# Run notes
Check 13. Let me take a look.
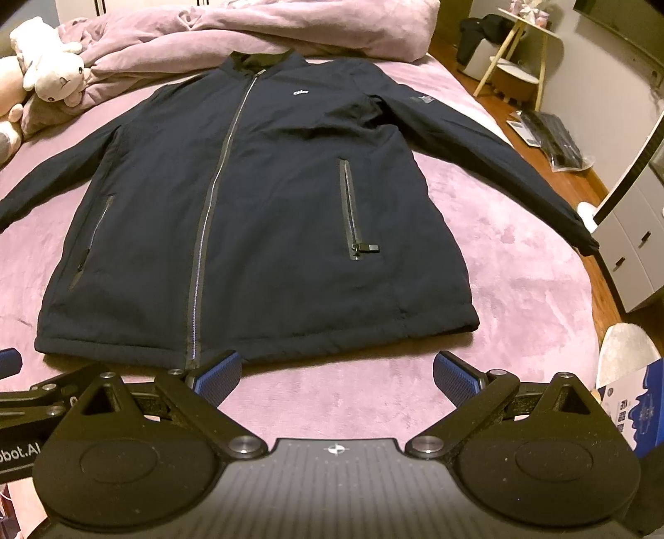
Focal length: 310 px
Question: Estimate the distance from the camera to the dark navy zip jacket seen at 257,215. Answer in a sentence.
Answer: The distance from the camera to the dark navy zip jacket seen at 257,215 comes out to 34.6 cm.

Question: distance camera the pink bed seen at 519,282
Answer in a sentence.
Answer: The pink bed seen at 519,282 appears at a camera distance of 34.0 cm.

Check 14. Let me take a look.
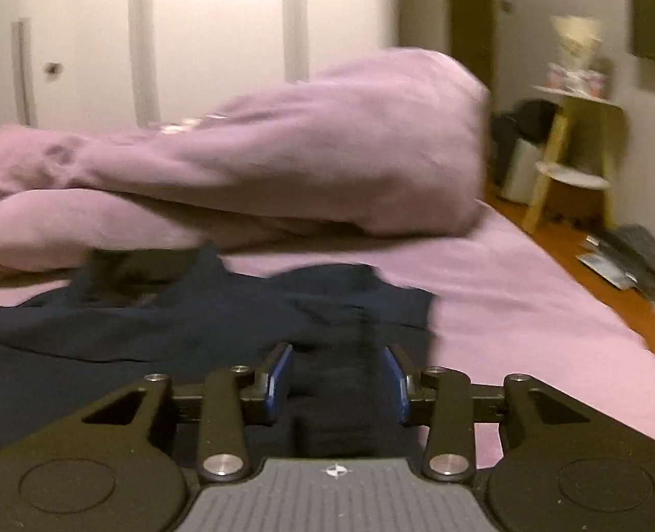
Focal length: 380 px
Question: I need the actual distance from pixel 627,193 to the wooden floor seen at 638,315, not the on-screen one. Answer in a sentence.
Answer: The wooden floor seen at 638,315 lies at a distance from pixel 627,193 of about 74.0 cm.

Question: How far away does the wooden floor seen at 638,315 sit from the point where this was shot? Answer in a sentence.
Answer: The range from the camera to the wooden floor seen at 638,315 is 106.9 cm.

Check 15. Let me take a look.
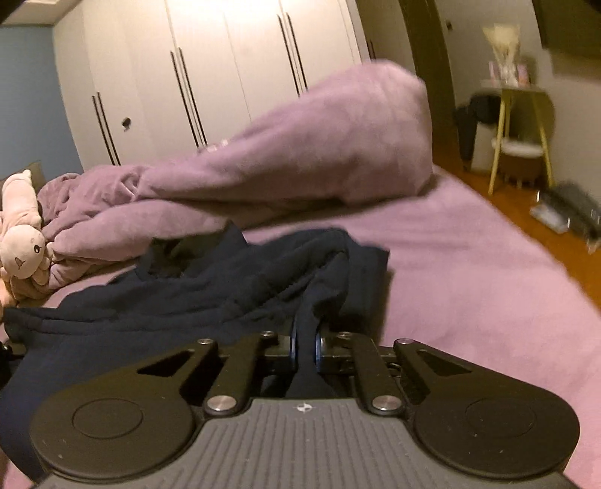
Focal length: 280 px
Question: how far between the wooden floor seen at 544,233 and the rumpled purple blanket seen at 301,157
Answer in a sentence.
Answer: The 3D distance between the wooden floor seen at 544,233 and the rumpled purple blanket seen at 301,157 comes to 135.6 cm.

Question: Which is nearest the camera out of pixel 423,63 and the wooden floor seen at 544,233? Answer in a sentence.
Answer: Between pixel 423,63 and the wooden floor seen at 544,233, the one closer to the camera is the wooden floor seen at 544,233.

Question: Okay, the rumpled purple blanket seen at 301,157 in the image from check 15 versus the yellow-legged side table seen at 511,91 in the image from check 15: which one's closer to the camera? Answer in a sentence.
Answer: The rumpled purple blanket seen at 301,157 in the image from check 15 and the yellow-legged side table seen at 511,91 in the image from check 15 differ in depth, and the closer of them is the rumpled purple blanket.

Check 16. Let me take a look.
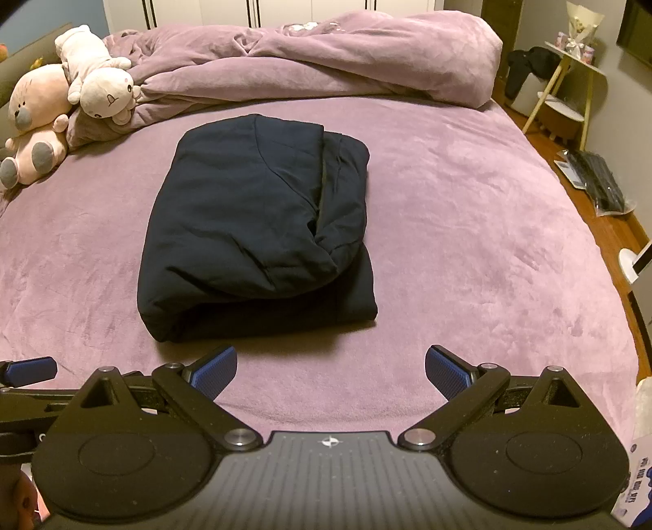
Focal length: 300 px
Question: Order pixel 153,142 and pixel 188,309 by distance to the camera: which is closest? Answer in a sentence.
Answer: Checking pixel 153,142 against pixel 188,309, the one with less depth is pixel 188,309.

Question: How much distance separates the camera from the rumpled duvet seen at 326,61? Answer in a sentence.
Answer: Judging by eye, the rumpled duvet seen at 326,61 is 61.8 cm from the camera.

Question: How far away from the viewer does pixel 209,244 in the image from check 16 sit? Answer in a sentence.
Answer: The depth of pixel 209,244 in the image from check 16 is 25.7 cm.

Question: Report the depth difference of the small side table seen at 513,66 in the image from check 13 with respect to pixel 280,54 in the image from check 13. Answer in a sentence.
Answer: The depth of the small side table seen at 513,66 in the image from check 13 exceeds that of pixel 280,54 in the image from check 13 by 88.4 cm.

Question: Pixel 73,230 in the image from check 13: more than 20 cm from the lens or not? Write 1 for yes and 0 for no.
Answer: 1

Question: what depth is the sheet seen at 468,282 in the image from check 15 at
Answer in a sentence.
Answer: From where the picture was taken, the sheet seen at 468,282 in the image from check 15 is about 26.4 cm away.

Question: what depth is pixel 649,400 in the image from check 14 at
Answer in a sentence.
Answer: The estimated depth of pixel 649,400 in the image from check 14 from the camera is 22.1 cm.

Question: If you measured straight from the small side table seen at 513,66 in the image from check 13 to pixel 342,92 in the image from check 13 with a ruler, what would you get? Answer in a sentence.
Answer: Measured in 3D, the distance from the small side table seen at 513,66 in the image from check 13 to pixel 342,92 in the image from check 13 is 197.4 cm.

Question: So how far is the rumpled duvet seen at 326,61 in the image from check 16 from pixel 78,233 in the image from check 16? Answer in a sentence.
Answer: The distance from the rumpled duvet seen at 326,61 in the image from check 16 to pixel 78,233 in the image from check 16 is 68.9 cm.

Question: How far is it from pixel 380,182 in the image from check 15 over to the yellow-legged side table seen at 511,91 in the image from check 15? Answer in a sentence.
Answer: The distance separating pixel 380,182 in the image from check 15 and the yellow-legged side table seen at 511,91 in the image from check 15 is roughly 163.4 cm.

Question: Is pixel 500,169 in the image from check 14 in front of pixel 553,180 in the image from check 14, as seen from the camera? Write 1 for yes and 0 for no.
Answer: 0

